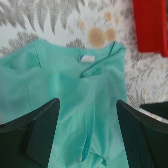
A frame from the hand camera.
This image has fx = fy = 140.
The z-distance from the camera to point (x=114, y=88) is 11.8 inches.
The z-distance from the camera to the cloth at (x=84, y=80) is 9.8 inches.
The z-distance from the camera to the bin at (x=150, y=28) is 11.8 inches.
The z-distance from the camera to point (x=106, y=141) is 10.5 inches.
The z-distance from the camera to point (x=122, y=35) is 12.5 inches.
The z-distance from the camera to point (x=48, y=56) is 8.8 inches.
